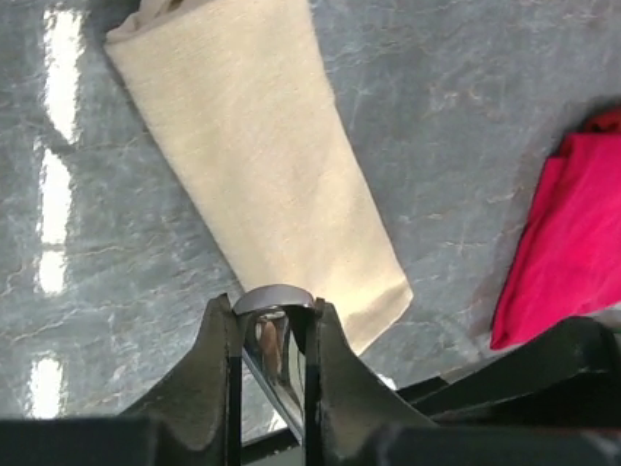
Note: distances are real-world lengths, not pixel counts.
Between the point at (117, 259) and the point at (333, 363), the distance is 19.2 cm.
The point at (232, 125) and the point at (333, 363) differ in depth, and the closer of them is the point at (333, 363).
From the camera's viewpoint, the farther of the point at (599, 396) and the point at (18, 409) is the point at (18, 409).
